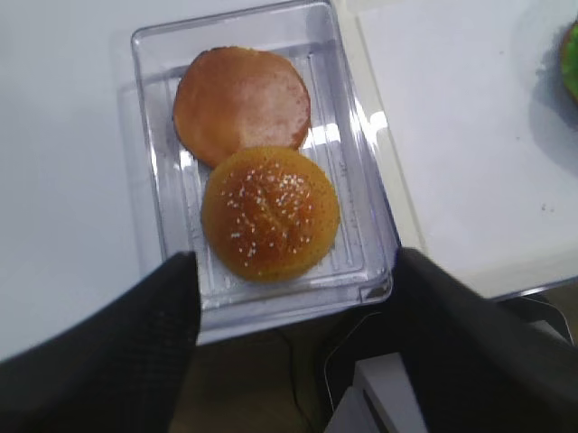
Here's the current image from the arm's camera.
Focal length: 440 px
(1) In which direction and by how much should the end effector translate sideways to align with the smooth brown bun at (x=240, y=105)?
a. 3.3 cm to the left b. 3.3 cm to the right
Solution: a.
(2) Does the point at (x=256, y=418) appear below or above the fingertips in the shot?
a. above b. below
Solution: b.
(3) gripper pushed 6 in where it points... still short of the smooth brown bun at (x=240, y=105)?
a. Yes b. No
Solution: a.
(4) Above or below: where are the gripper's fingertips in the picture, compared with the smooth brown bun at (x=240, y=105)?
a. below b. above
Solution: a.
